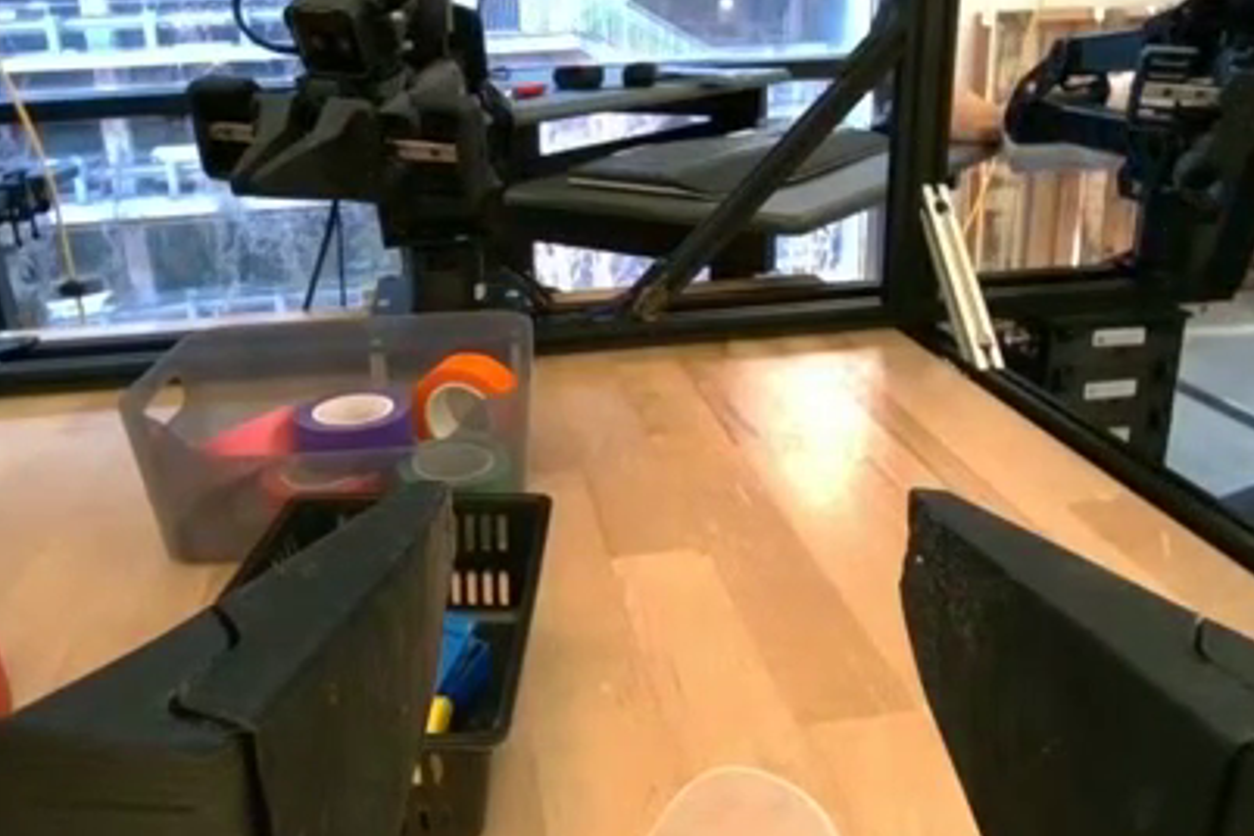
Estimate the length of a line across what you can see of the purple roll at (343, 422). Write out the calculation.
Real size ≈ 5.8 cm
Edge pixels: (294, 422), (410, 422)
Apparent size = 410 - 294 = 116 px
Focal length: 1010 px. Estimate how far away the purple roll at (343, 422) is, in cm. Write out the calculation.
Depth = focal length · real size / apparent size = 1010 · 5.8 / 116 = 50.5 cm
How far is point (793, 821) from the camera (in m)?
0.321
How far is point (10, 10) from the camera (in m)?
3.180
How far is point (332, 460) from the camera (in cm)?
49.6
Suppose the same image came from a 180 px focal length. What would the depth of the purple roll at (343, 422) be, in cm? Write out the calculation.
Depth = focal length · real size / apparent size = 180 · 5.8 / 116 = 9.0 cm
